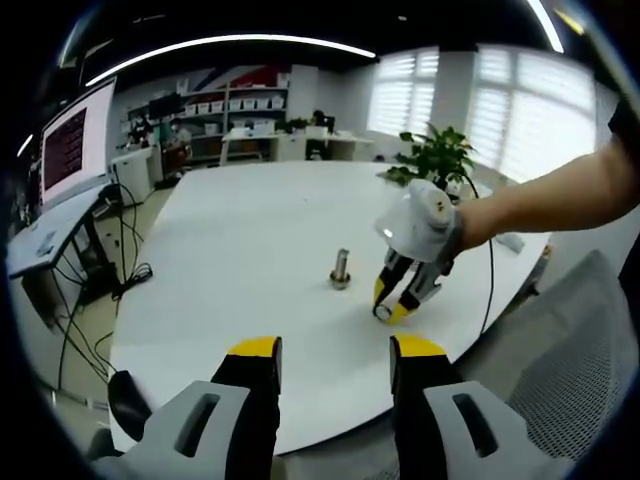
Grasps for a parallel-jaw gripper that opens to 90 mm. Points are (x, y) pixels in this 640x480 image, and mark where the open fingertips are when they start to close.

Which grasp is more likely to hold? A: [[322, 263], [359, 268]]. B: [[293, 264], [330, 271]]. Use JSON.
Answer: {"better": "A", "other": "misses"}

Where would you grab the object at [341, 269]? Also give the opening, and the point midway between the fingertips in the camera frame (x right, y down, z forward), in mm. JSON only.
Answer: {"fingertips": [[323, 266], [358, 265]], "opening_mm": 59, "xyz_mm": [15, 37, 353]}

